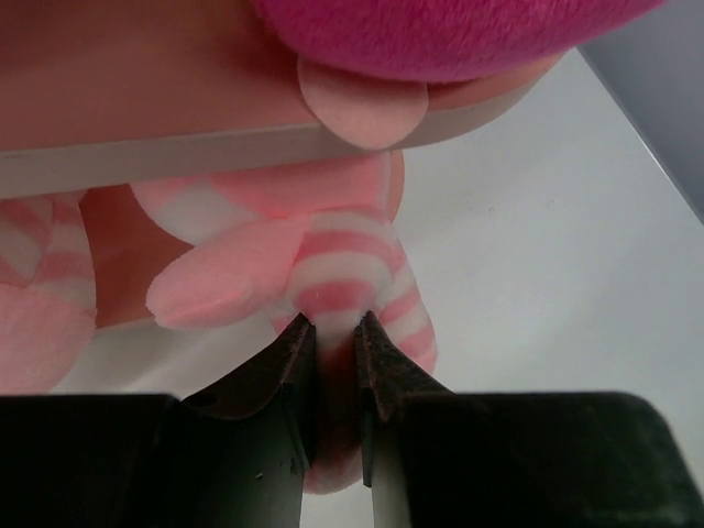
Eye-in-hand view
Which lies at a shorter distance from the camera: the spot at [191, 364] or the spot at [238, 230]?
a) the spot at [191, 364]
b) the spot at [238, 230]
b) the spot at [238, 230]
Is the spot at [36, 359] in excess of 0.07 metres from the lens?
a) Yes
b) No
a) Yes
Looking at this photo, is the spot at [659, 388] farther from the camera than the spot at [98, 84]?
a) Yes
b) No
a) Yes
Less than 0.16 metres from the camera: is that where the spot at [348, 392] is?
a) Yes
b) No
a) Yes
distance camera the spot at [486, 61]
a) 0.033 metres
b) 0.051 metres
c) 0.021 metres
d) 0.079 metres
d) 0.079 metres
